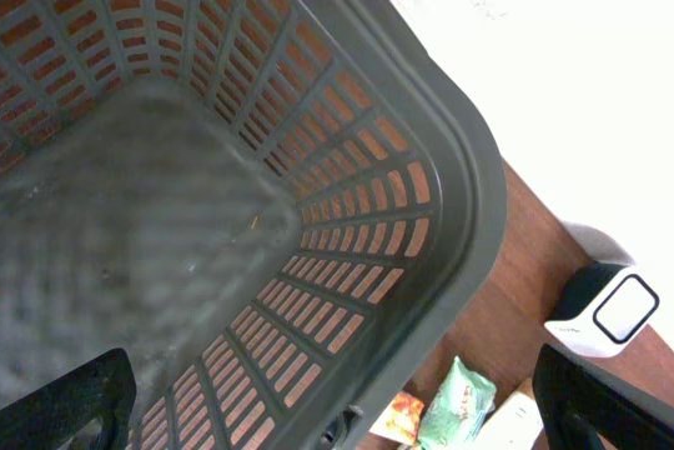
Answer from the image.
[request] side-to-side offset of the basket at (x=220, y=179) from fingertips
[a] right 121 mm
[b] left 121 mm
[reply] b
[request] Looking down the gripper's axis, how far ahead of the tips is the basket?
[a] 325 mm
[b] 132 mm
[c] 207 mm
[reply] a
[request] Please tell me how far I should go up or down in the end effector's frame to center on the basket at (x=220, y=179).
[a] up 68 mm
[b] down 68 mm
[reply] b
